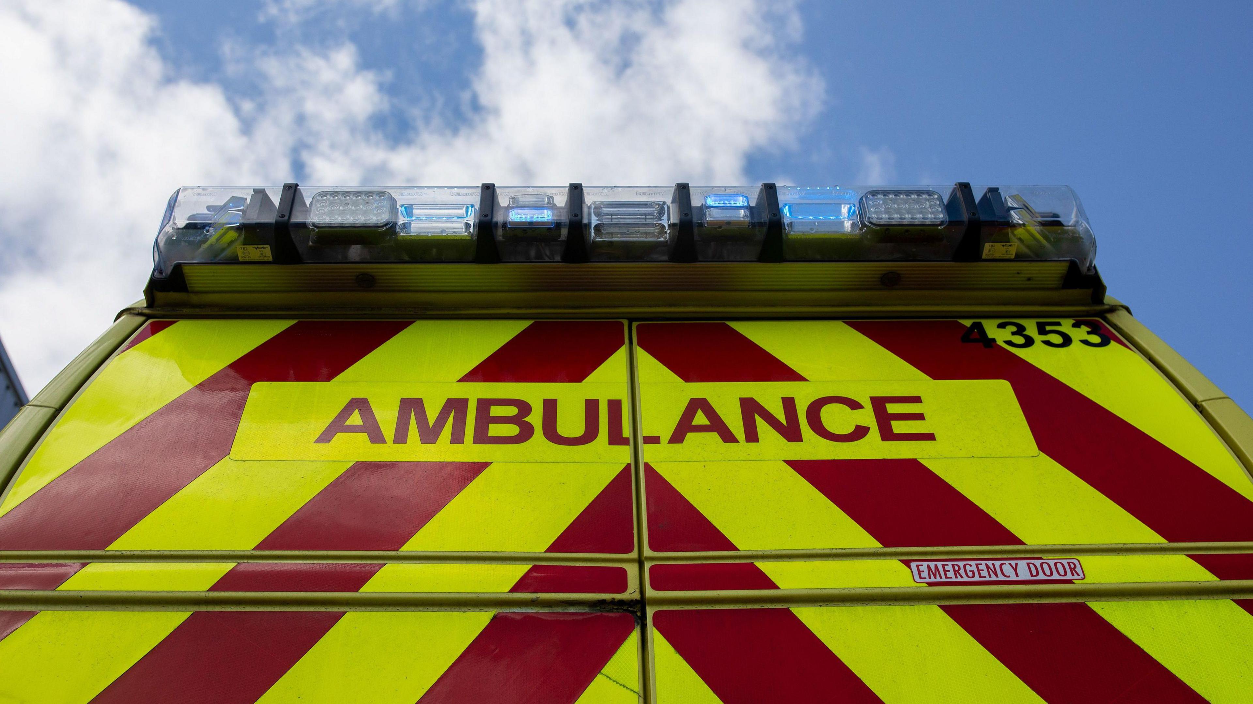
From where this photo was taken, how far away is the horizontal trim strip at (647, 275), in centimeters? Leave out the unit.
149.5
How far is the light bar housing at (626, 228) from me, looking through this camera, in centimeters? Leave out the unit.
147.3
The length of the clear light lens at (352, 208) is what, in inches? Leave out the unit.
5.1
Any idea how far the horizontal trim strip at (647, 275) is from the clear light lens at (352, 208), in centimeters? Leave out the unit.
45.8
